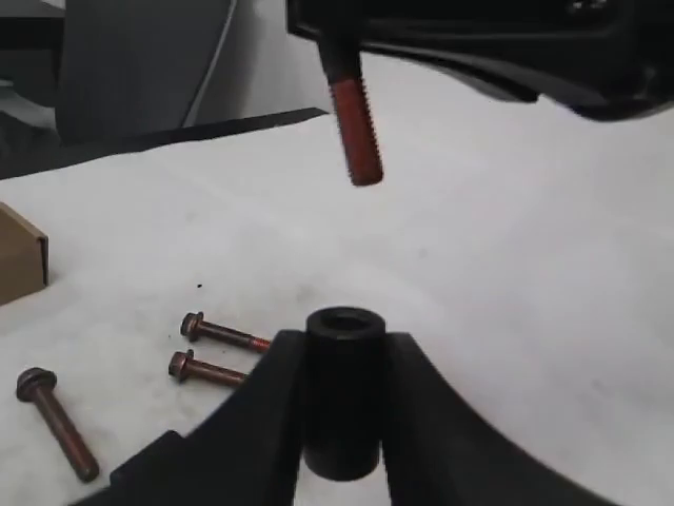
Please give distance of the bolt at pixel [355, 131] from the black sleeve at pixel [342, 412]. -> roughly 0.065 m
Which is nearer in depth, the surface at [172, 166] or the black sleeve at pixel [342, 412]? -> Looks like the black sleeve at pixel [342, 412].
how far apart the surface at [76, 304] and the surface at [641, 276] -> I get 0.512 m.
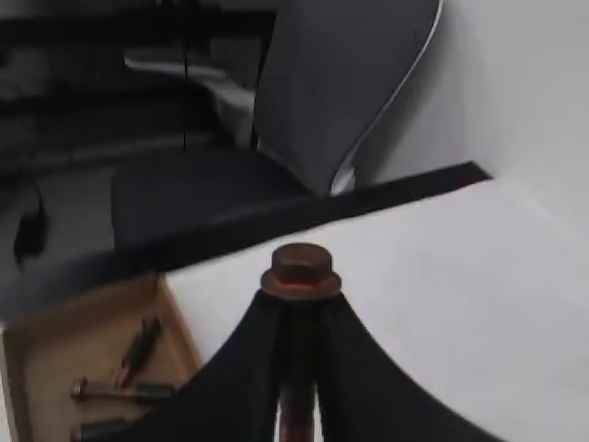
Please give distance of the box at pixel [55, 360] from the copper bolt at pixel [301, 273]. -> roughly 0.440 m
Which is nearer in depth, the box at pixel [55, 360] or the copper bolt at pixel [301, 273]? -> Looks like the copper bolt.
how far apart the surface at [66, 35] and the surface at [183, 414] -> I get 1.214 m.
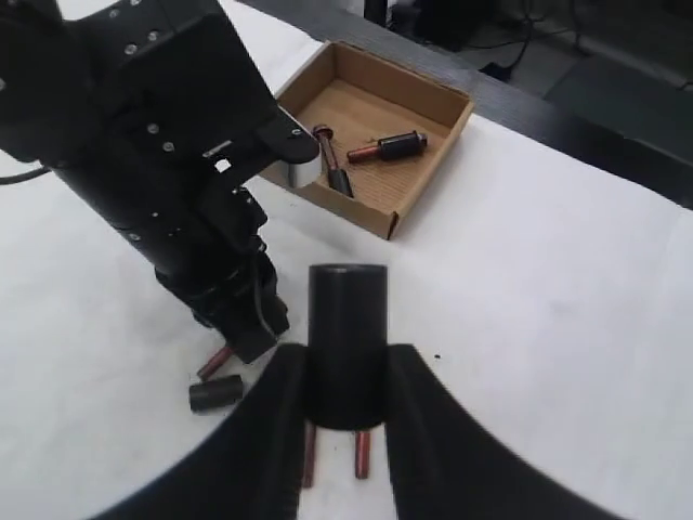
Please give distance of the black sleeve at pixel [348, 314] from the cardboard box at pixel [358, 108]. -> roughly 0.431 m
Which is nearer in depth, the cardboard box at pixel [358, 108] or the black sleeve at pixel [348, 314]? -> Looks like the black sleeve.
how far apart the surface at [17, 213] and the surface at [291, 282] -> I get 0.228 m.
